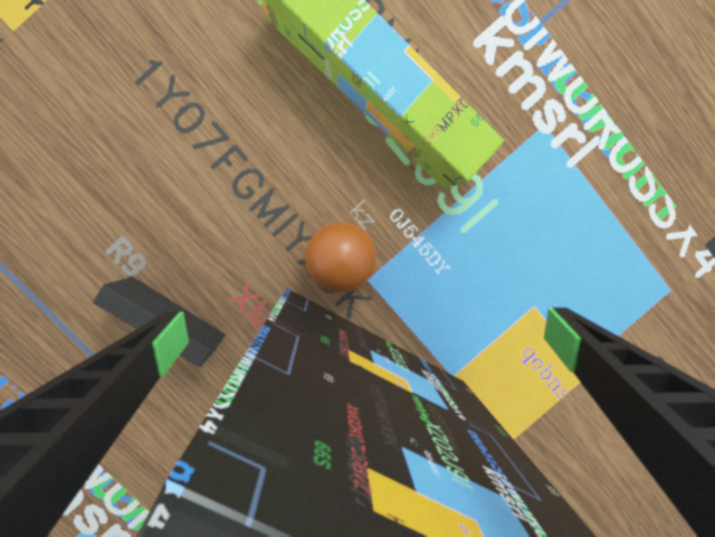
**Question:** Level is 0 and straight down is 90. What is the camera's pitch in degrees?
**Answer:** About 83 degrees.

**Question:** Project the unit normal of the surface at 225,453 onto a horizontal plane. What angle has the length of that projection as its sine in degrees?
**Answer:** About 90 degrees.

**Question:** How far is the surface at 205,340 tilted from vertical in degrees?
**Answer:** About 1 degree.

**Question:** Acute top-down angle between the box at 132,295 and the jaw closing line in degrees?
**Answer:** About 35 degrees.

